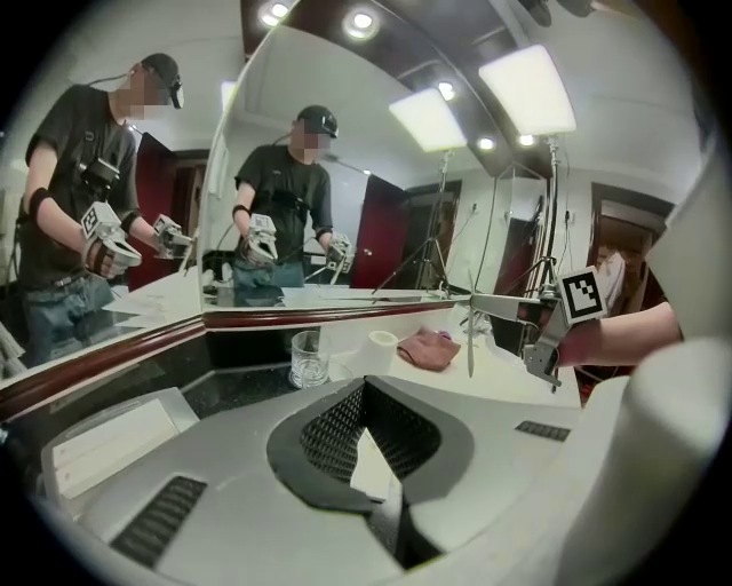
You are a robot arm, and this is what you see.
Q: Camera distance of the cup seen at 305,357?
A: 29.0 cm
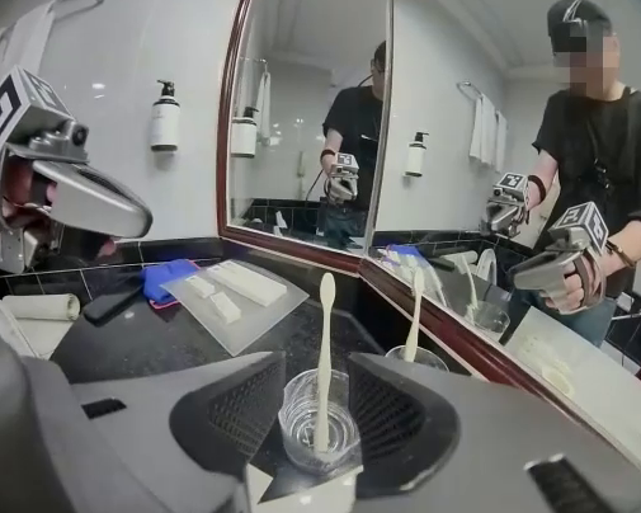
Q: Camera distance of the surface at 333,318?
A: 37.7 cm
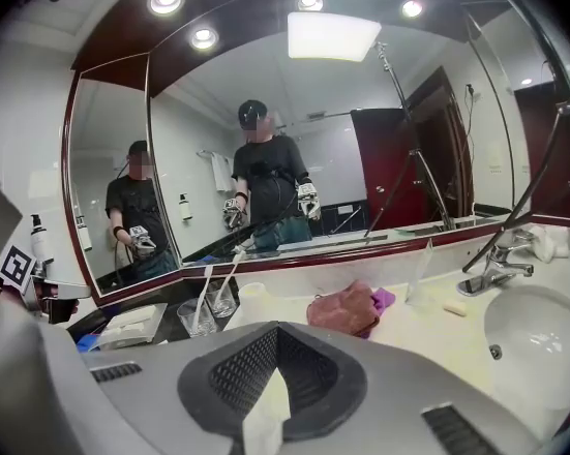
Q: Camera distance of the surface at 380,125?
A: 135.5 cm
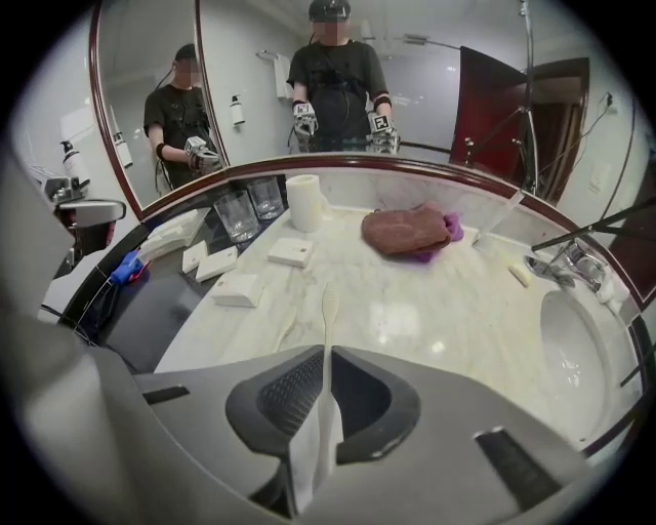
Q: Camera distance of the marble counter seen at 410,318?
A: 17.7 cm
